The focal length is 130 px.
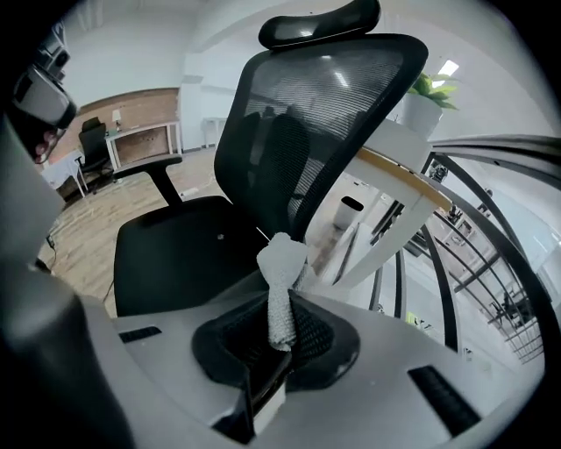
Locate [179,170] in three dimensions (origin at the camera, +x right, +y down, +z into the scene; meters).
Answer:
(-1.562, -0.837, 1.623)

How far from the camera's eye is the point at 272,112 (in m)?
0.246

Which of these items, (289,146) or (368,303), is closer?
(289,146)

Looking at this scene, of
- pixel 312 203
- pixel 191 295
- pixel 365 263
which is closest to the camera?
pixel 312 203

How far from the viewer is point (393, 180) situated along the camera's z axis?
24.4 cm

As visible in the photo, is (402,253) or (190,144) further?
(190,144)

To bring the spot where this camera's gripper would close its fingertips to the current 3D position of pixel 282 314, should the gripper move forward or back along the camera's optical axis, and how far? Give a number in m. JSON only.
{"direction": "back", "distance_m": 0.019}

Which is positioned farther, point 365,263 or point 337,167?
point 365,263

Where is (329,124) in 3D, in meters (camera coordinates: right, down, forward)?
(0.073, -0.159, 0.171)

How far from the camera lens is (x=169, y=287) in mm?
232

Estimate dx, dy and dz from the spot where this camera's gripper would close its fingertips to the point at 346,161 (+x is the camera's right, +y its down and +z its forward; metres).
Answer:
(0.098, -0.144, 0.060)

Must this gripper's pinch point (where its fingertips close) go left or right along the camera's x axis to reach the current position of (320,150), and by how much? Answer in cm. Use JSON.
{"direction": "right", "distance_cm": 6.8}

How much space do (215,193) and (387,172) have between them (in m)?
1.463

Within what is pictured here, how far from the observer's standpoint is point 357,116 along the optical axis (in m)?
0.141

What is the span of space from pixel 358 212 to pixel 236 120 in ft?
3.762

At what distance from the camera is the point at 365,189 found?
7.612ft

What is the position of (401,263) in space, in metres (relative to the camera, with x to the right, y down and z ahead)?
(0.504, 0.161, 0.441)

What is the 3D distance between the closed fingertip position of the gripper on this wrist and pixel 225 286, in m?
0.230

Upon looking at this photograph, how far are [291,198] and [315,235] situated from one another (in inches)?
38.37

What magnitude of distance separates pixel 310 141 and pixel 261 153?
127 millimetres

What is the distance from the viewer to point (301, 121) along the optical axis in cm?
20.5

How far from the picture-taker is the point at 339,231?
1.259 m

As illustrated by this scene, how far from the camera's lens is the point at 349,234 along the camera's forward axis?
1.255 m

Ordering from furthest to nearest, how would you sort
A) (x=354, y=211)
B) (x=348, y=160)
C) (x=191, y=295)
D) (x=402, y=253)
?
1. (x=354, y=211)
2. (x=402, y=253)
3. (x=191, y=295)
4. (x=348, y=160)

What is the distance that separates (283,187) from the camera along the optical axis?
0.255 m

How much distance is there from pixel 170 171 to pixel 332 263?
2.443 metres
